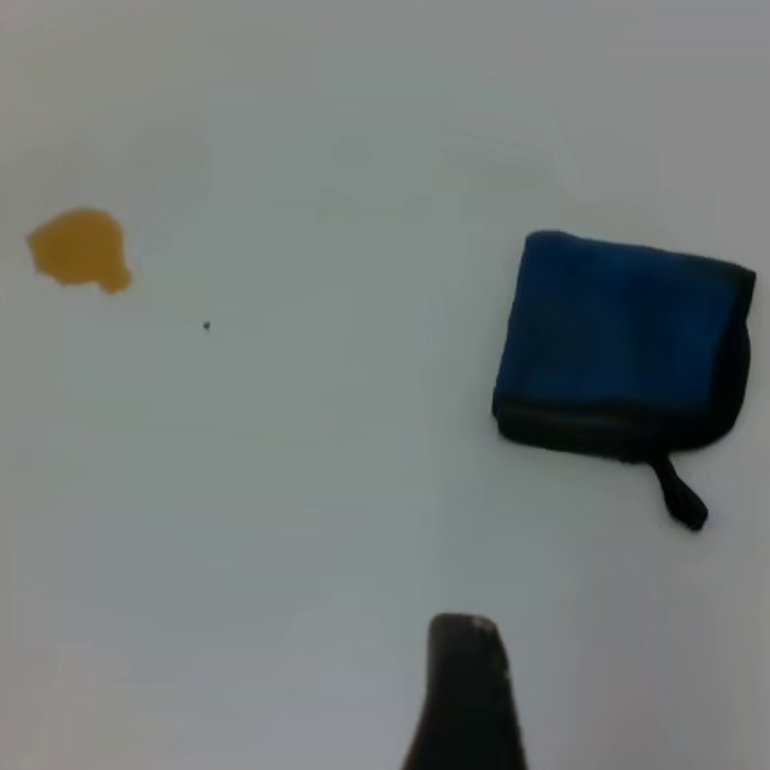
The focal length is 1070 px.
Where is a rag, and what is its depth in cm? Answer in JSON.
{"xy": [620, 348], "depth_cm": 52.0}
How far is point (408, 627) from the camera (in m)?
0.49
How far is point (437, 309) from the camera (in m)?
0.56
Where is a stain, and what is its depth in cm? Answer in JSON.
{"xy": [82, 249], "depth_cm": 59.6}
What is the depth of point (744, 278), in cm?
53.5
